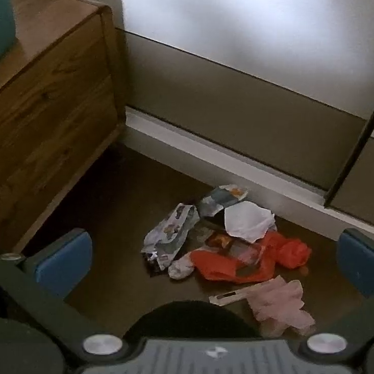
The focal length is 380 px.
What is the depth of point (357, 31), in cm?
57.8
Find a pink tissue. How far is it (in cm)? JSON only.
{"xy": [281, 303], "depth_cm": 89.0}
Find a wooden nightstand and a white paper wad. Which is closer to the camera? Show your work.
Wooden nightstand: pixel (16, 127), depth ≈ 67.0 cm
White paper wad: pixel (246, 220), depth ≈ 100.9 cm
Comparison: 67.0 < 100.9
Closer: wooden nightstand
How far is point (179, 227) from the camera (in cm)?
100.1
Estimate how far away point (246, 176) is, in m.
0.978
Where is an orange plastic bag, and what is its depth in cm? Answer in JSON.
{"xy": [287, 251], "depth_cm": 98.2}
